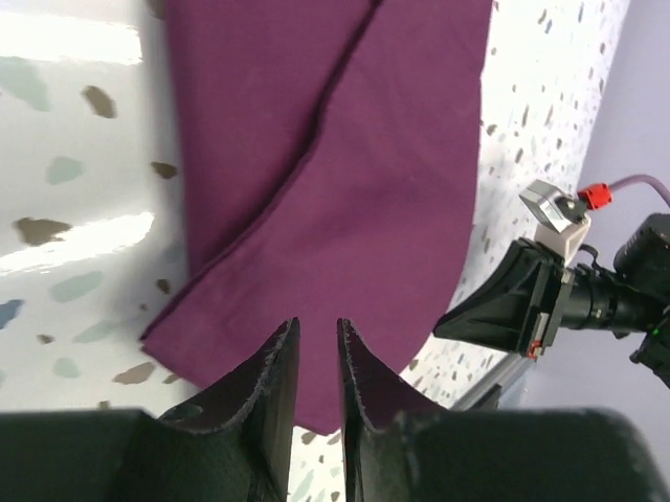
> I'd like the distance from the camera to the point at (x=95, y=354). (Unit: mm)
It's about 196 mm away.
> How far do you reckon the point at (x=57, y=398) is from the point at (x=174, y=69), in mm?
I get 160 mm.
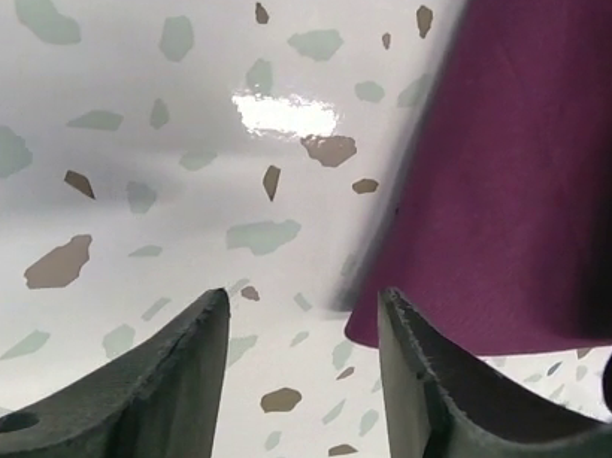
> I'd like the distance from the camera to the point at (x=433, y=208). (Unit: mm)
It's about 202 mm away.
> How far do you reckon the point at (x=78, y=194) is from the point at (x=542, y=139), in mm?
I get 150 mm.
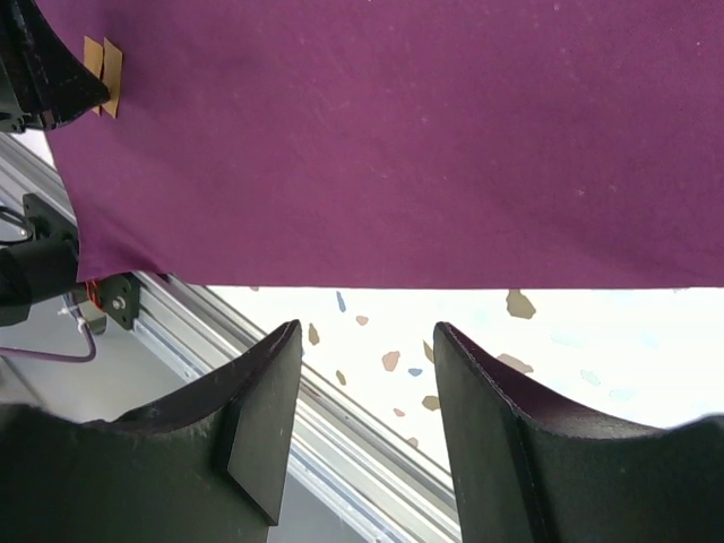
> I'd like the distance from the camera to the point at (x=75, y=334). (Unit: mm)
It's about 578 mm away.
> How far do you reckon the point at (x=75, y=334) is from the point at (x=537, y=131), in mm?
I get 613 mm.
